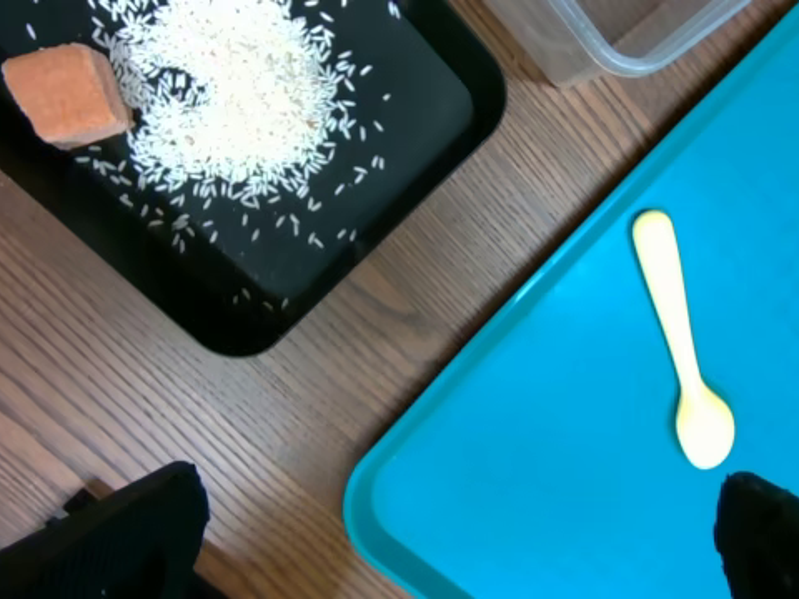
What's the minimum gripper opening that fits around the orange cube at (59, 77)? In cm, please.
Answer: 4.0cm.
